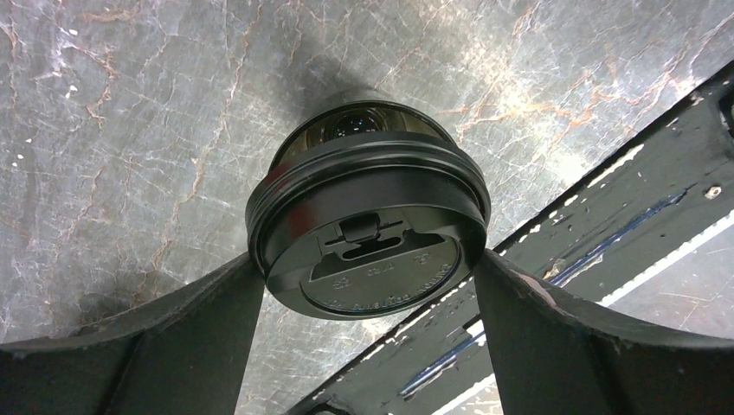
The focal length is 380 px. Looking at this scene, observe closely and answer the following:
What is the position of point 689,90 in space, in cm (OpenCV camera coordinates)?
(21.6, -8.1, 25.2)

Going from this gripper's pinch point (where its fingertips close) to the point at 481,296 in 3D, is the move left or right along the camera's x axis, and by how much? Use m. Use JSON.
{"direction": "right", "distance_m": 0.041}

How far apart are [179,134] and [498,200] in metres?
0.225

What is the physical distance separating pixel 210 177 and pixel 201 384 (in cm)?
18.2

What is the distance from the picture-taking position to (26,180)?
238mm

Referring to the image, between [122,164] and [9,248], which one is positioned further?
[9,248]

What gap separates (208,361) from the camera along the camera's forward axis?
0.313ft

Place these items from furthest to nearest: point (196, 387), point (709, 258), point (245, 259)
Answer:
point (709, 258), point (245, 259), point (196, 387)

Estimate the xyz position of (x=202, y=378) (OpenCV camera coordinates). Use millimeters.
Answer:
(-42, 42, 92)

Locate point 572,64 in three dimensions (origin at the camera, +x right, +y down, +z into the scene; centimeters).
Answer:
(12.7, -9.2, 23.6)

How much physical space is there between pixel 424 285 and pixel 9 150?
0.266 metres

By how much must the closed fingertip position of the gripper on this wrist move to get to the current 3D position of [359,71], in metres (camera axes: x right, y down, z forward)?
(-0.006, -0.102, 0.077)

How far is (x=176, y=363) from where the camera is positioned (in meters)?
0.080

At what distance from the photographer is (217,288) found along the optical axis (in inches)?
3.97

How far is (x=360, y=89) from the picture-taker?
0.757 feet

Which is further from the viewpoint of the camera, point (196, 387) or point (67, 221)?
point (67, 221)

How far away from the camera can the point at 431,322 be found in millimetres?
335

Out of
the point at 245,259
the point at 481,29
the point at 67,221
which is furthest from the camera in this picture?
the point at 67,221

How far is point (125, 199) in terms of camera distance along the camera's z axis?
0.251 meters

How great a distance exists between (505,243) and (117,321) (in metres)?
0.275

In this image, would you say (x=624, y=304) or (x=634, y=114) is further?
(x=624, y=304)

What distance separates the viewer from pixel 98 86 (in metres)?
0.216

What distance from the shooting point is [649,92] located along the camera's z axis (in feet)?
0.822

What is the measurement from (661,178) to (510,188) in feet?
0.394

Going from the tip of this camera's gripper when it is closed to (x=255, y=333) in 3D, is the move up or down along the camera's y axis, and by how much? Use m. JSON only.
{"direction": "down", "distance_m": 0.089}

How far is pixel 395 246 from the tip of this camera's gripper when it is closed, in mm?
25

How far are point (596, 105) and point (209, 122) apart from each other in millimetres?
254
